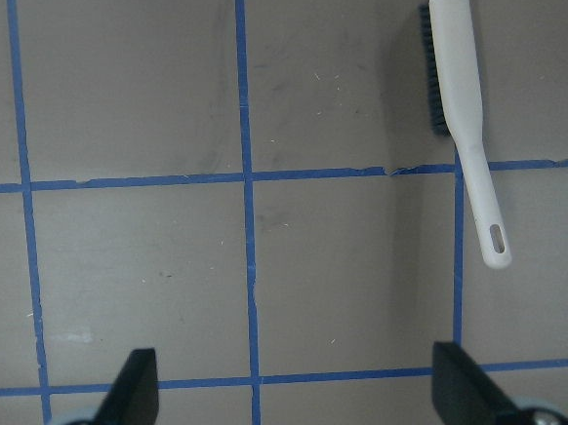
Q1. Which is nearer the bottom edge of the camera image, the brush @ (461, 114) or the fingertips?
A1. The fingertips.

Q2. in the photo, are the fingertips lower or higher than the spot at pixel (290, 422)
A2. Higher.

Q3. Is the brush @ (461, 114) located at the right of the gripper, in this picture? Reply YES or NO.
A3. YES.

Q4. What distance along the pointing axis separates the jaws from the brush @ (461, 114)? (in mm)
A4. Roughly 303 mm.

